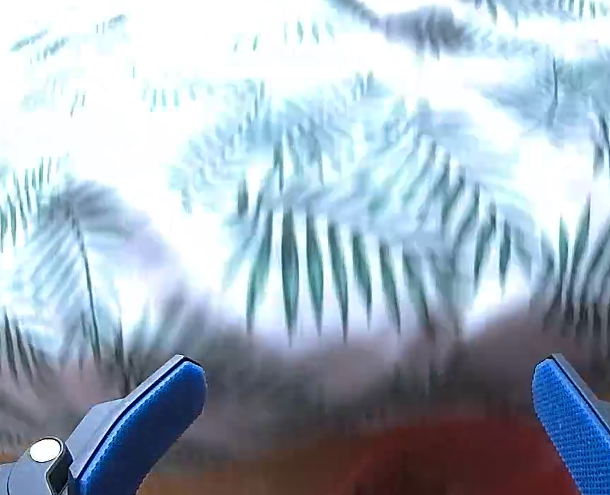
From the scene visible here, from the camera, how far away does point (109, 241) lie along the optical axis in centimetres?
21.4

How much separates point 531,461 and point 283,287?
382 millimetres

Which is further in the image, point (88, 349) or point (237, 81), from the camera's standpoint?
point (237, 81)

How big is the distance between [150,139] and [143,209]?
5.5 cm

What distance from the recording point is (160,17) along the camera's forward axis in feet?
1.13

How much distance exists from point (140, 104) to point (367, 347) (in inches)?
8.66

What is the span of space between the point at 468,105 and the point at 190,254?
177mm

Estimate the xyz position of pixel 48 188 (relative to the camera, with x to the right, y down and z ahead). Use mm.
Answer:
(-166, -37, 242)

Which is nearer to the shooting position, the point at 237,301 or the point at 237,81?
the point at 237,301

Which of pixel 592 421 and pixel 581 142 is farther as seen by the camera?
pixel 581 142

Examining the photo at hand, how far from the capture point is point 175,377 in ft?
0.35

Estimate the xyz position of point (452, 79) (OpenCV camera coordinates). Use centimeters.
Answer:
(9.1, -10.6, 24.6)

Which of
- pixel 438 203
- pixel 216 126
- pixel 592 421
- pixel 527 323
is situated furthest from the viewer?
pixel 216 126

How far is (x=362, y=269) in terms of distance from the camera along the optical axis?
18.8cm

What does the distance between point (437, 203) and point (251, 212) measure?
0.297 feet

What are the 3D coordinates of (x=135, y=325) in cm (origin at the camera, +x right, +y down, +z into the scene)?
(-8.0, 3.6, 18.9)

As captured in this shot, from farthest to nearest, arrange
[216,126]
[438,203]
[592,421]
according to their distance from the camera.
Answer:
[216,126], [438,203], [592,421]

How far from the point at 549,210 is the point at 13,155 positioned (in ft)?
1.17

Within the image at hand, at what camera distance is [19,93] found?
0.32 meters

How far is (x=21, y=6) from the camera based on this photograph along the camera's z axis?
0.48m

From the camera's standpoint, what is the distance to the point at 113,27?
1.151ft

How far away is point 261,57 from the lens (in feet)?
0.92

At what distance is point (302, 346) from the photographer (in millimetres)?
180
